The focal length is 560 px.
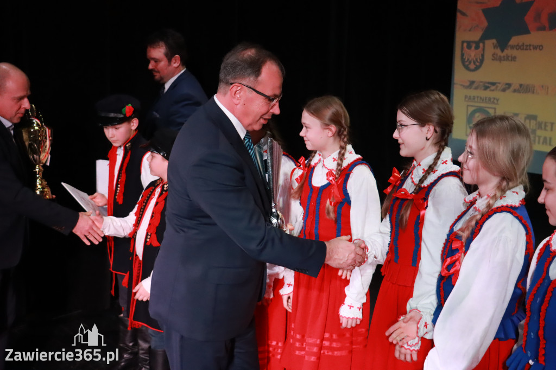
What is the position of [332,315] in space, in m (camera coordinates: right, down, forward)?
(0.26, 0.62, 2.65)

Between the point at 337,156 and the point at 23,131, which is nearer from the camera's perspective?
the point at 337,156

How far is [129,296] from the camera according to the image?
3.17m

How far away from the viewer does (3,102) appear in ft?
10.2

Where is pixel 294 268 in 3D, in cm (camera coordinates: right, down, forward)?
(6, 31, 205)

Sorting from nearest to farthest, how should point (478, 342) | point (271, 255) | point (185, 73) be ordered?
1. point (478, 342)
2. point (271, 255)
3. point (185, 73)

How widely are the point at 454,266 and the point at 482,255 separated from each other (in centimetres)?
19

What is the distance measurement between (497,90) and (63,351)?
3.65m

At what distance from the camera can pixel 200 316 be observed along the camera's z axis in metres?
1.99

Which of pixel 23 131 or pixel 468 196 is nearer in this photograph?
pixel 468 196

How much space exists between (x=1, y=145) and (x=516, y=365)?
105 inches

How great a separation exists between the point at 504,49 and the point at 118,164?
2.93 meters

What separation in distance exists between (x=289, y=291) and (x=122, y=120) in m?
1.56

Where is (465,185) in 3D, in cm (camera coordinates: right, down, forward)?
(82, 0, 244)

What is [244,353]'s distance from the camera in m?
2.16

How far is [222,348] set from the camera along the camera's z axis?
6.71 ft

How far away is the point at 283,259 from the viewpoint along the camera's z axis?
1993 millimetres

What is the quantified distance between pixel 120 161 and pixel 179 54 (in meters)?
1.00

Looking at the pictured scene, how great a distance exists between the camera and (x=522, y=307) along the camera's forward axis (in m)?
1.79

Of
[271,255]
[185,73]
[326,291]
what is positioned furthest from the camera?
[185,73]

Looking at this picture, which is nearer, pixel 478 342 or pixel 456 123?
pixel 478 342

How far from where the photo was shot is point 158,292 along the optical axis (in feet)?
6.91

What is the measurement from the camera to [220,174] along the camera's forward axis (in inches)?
73.9
